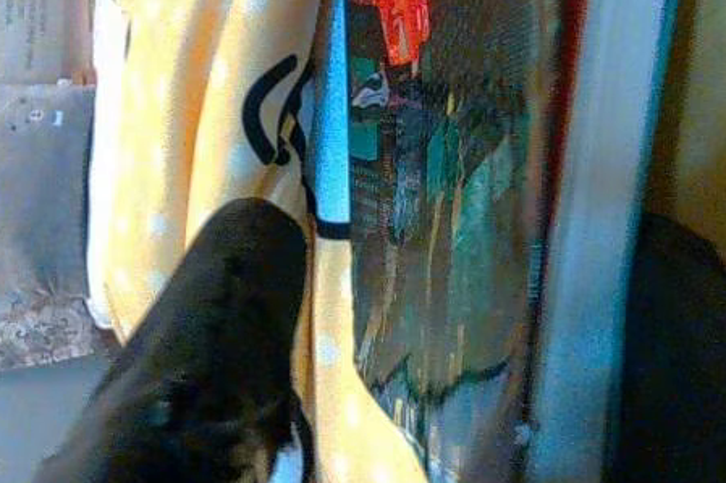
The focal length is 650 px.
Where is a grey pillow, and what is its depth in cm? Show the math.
Pixel: (31, 130)
Opposite edges: (25, 292), (30, 85)
Size in the image = sqrt((30 - 25)**2 + (292 - 85)**2) = 207 px
Physical size ~ 32.7 cm
Distance from the camera = focal length * physical size / size in the image = 650 * 32.7 / 207 = 102.7 cm
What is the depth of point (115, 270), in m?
0.279
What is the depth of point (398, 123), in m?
0.168
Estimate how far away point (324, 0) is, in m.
0.215
